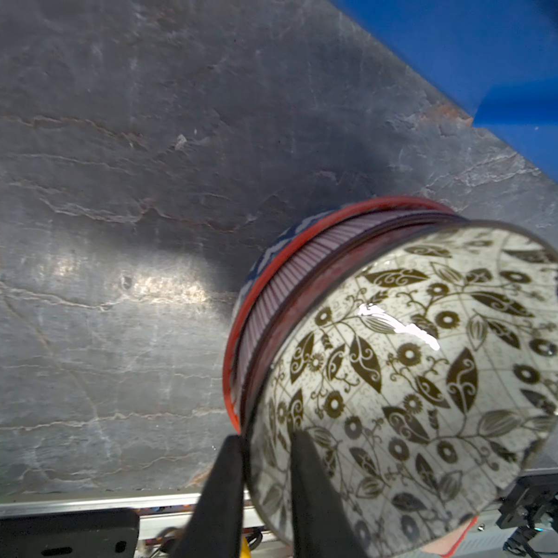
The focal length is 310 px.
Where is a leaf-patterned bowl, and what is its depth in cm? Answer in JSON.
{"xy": [419, 363], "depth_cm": 14.5}
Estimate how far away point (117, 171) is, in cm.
12.9
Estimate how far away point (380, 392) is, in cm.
14.8
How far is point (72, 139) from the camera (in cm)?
12.1
